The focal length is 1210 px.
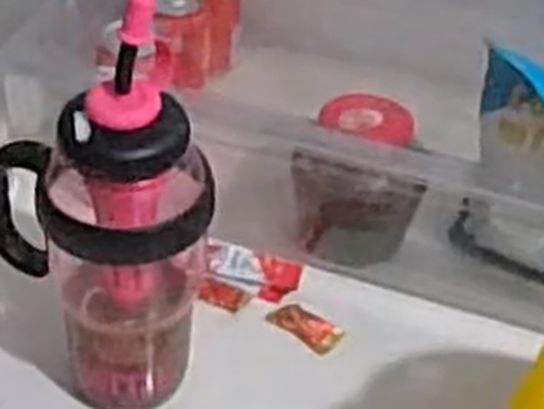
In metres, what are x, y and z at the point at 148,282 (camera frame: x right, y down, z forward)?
(-0.081, 0.051, 0.785)

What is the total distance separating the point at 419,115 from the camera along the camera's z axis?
110.9 cm

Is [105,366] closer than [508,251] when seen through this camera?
Yes

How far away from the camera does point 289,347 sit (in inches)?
34.90

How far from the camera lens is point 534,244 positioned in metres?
0.922

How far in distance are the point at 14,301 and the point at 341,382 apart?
1.022 ft

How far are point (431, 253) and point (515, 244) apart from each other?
6.7cm

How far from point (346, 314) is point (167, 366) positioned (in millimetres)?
160

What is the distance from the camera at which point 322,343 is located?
88.8 centimetres

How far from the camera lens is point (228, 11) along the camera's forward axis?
1109 millimetres

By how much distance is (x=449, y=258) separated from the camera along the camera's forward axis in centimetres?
95.9

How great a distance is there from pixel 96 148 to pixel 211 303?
0.796 feet

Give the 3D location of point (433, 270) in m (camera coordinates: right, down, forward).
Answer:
(0.126, 0.052, 0.951)

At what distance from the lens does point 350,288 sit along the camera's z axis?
0.929 meters

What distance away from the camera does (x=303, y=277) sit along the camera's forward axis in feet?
3.053

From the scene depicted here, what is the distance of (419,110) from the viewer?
1.106m

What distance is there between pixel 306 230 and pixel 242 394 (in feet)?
0.511

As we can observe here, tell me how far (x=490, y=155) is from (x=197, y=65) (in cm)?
28.0

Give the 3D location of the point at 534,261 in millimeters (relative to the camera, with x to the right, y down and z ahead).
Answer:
(200, 44, 930)
